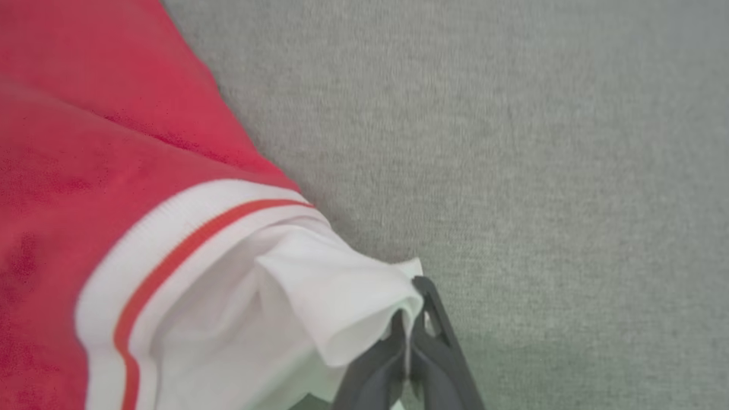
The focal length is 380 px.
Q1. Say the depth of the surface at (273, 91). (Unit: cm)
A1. 18.7 centimetres

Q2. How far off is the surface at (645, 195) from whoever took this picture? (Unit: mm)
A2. 166 millimetres

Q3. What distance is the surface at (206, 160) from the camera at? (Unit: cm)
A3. 15.5 centimetres

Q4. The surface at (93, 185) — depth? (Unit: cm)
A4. 14.4 centimetres

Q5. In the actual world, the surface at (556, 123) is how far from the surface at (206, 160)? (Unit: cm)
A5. 16.1 centimetres

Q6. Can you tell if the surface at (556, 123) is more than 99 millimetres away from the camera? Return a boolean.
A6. true

